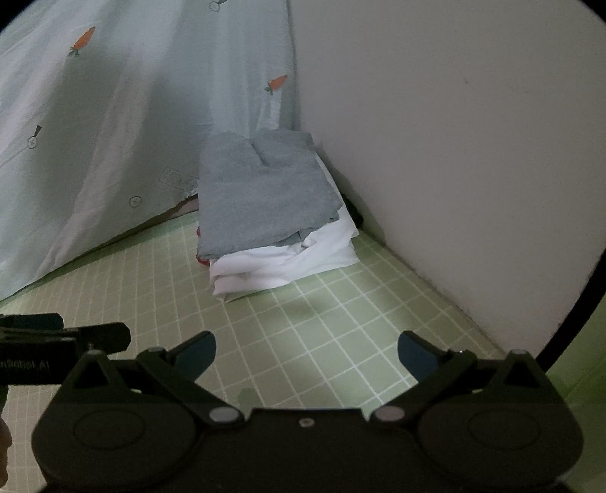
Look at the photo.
which is nearer, the green checked mat at pixel (322,322) or the white wall at pixel (455,152)
The white wall
So is the point at (306,78) further from the camera than 27 cm, would you say?
Yes
Need depth of the grey garment at pixel (261,193) from the camera. (Unit: cm)
42 cm
what depth is the white garment at pixel (288,266) at
(Unit: cm)
37 cm
Which has the larger distance to the camera, the point at (130,240) or the point at (465,105)?
The point at (130,240)
Not the pixel distance, the real one: how far is the grey garment at pixel (261,193) from the white garment at pixel (288,266), in cm?
13 cm
